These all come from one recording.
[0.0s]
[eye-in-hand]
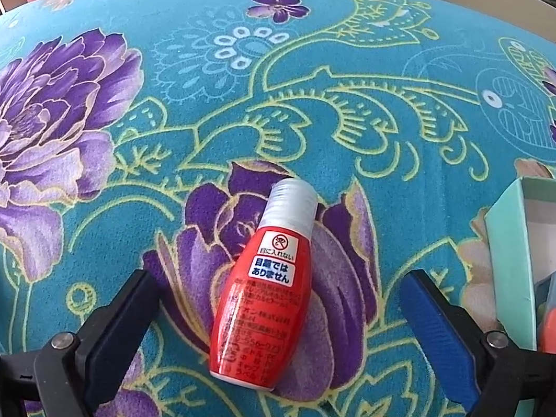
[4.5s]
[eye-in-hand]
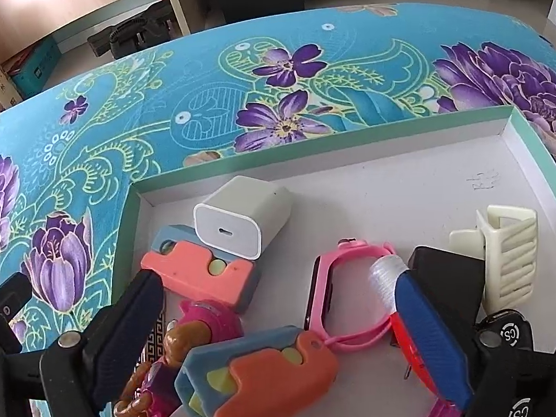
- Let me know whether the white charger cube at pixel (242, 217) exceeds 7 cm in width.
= No
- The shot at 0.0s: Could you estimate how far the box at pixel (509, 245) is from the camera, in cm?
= 9.8
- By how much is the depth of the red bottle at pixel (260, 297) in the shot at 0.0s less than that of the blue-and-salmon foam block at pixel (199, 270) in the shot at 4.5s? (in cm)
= 8.1
